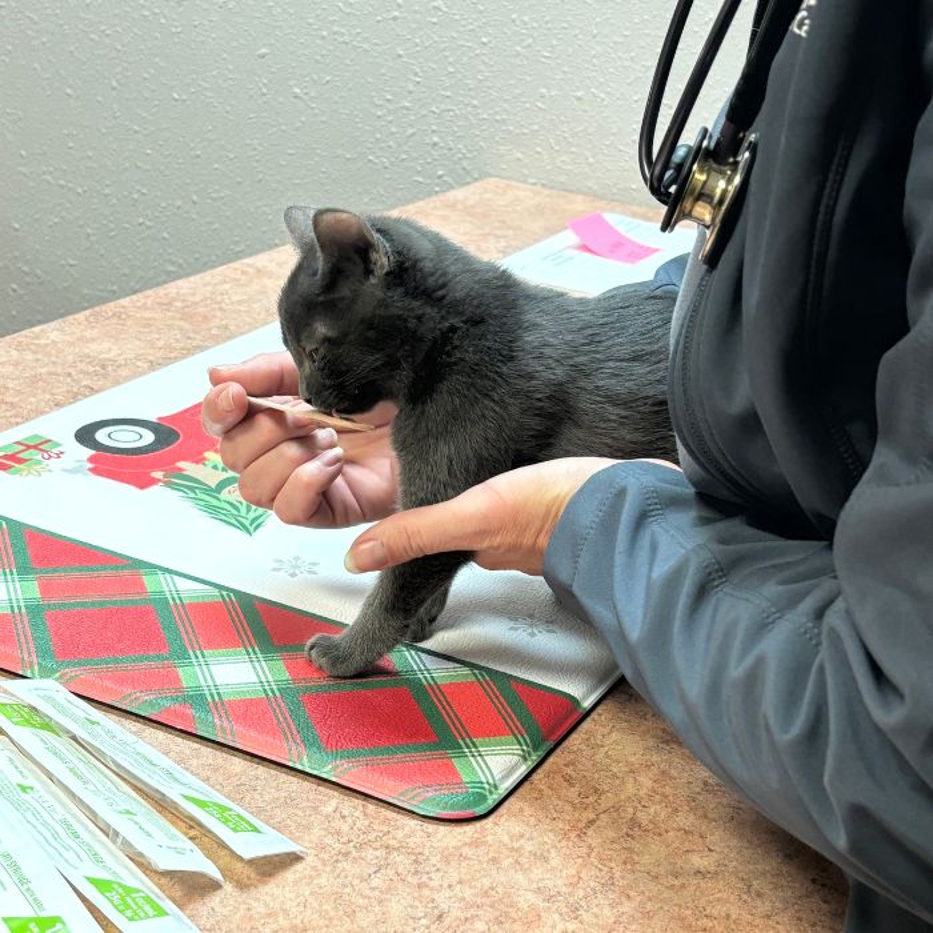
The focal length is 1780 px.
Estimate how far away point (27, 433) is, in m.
0.978
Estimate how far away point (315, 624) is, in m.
0.835
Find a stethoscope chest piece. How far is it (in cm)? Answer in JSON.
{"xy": [711, 192], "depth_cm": 66.6}
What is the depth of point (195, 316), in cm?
117.8
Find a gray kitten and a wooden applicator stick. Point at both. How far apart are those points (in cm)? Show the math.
Gray kitten: pixel (459, 383), depth ≈ 84.5 cm
Wooden applicator stick: pixel (309, 415), depth ≈ 89.5 cm
Difference across the image ≈ 7.7 cm
Depth difference = 89.5 - 84.5 = 5.0 cm
Total distance = √(difference across the image² + depth difference²) = √(7.7² + 5.0²) = 9.2 cm
